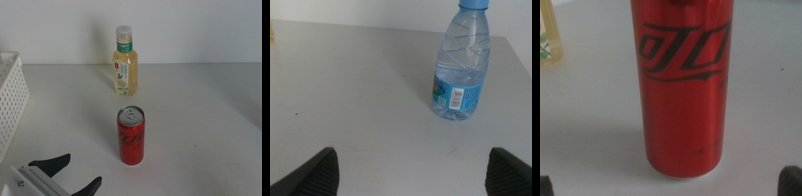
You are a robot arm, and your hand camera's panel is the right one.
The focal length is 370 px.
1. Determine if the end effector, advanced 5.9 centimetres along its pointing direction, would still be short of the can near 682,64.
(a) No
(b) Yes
b
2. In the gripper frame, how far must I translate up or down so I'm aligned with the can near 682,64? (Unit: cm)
1.8 centimetres up
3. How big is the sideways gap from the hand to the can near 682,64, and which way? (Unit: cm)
1.0 centimetres to the right
